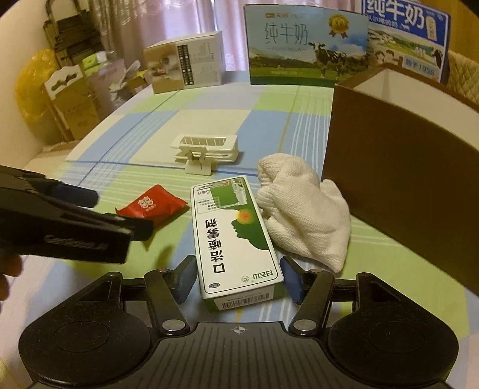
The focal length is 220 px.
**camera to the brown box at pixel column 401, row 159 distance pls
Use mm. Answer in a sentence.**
Measured from the camera, the brown box at pixel column 401, row 159 is 131 mm away.

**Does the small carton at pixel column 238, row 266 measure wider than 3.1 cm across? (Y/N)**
Y

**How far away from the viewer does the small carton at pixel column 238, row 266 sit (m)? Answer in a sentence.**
The small carton at pixel column 238, row 266 has a depth from the camera of 0.131 m.

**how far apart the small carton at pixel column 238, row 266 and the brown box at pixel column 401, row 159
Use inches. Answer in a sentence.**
Between the small carton at pixel column 238, row 266 and the brown box at pixel column 401, row 159, the distance is 5.5 in.

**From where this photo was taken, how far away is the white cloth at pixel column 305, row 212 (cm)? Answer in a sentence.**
From the viewpoint of this photo, the white cloth at pixel column 305, row 212 is 15.2 cm away.

